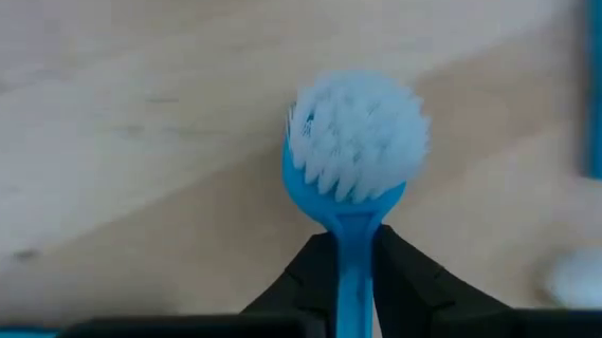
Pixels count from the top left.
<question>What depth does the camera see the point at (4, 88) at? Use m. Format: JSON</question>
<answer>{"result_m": 0.102}</answer>
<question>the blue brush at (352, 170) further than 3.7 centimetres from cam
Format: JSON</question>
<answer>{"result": true}</answer>
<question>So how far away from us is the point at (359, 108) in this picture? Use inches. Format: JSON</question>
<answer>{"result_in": 3.7}</answer>
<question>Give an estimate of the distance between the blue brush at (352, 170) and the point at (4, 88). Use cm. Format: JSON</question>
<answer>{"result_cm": 10.2}</answer>
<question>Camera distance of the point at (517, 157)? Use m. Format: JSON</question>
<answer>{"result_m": 0.155}</answer>
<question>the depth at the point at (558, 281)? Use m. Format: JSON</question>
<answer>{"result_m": 0.166}</answer>
